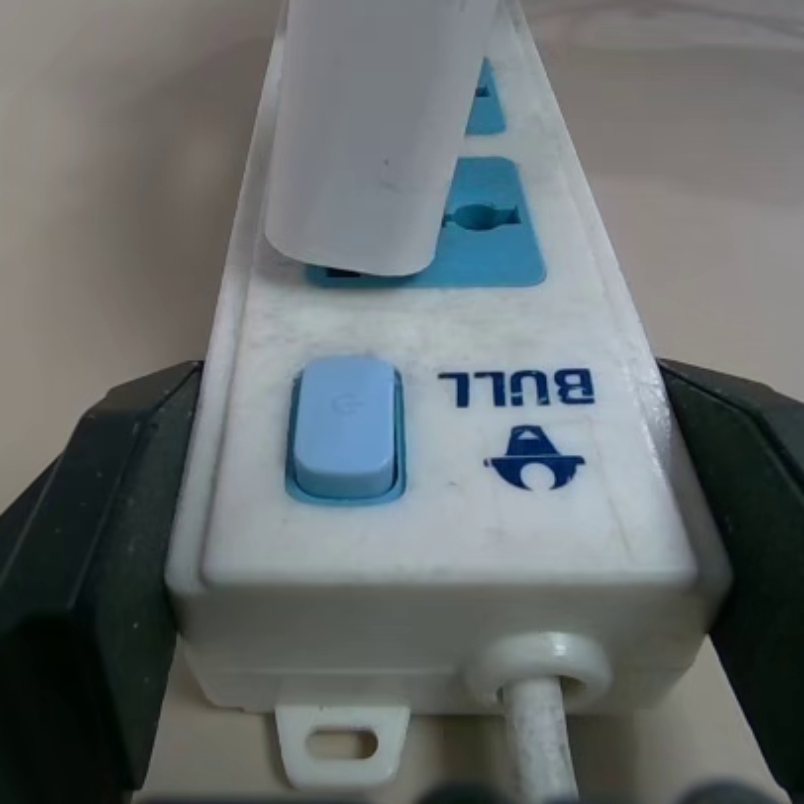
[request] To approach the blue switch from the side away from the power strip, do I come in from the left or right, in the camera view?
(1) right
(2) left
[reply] (2) left
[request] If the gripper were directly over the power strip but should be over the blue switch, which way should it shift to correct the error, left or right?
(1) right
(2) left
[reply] (2) left
